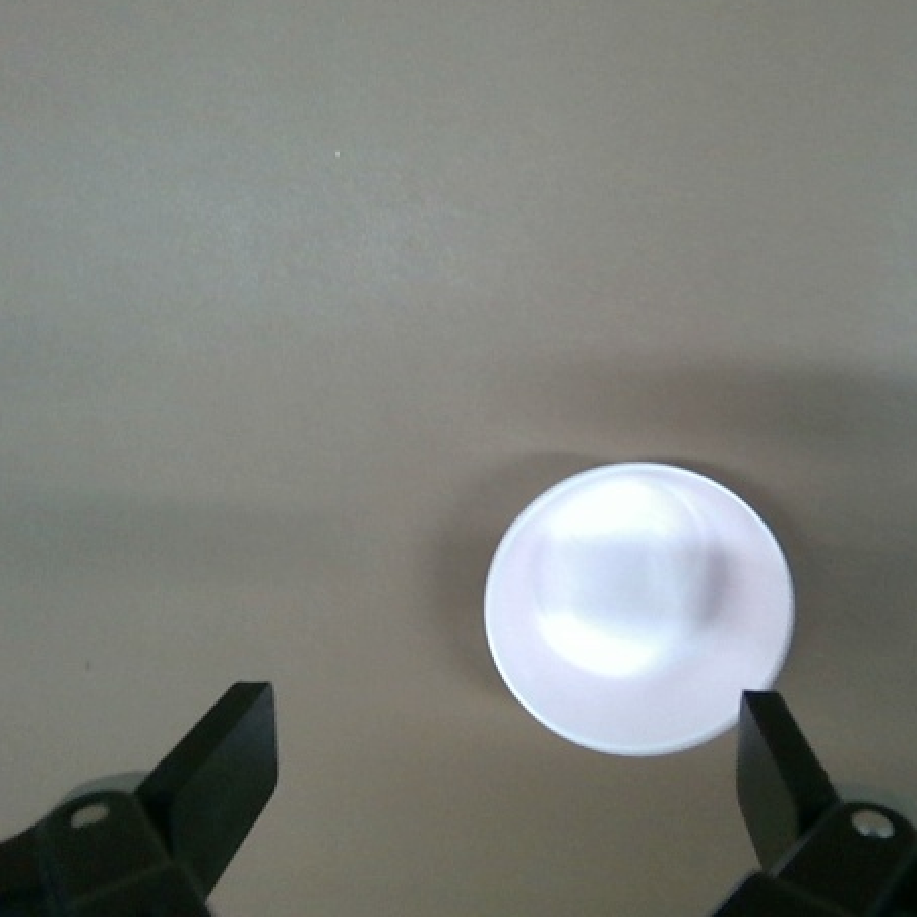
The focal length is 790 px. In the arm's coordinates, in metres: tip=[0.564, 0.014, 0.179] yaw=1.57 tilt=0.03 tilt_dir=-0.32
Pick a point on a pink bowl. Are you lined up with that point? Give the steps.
Pink bowl: pixel (637, 604)
Where the gripper would land: (537, 536)
Error right in the image ~ 0.043 m
Error up in the image ~ -0.035 m
Image right, in the arm's axes = (cos(yaw), sin(yaw)) = (cos(1.57), sin(1.57)) = (0.001, 1.000)
Image up, in the arm's axes = (-sin(yaw), cos(yaw)) = (-1.000, 0.001)
Move = error right * image right + error up * image up = 0.043 * (0.001, 1.000) + (-0.035) * (-1.000, 0.001) = (0.035, 0.043) m
New position = tip + move = (0.564, 0.014) + (0.035, 0.043) = (0.599, 0.057) m
Distance to move = sqrt(0.035**2 + 0.043**2) = 0.055 m
Lined up (within 0.02 m)? 0.055 >= 0.02, so no
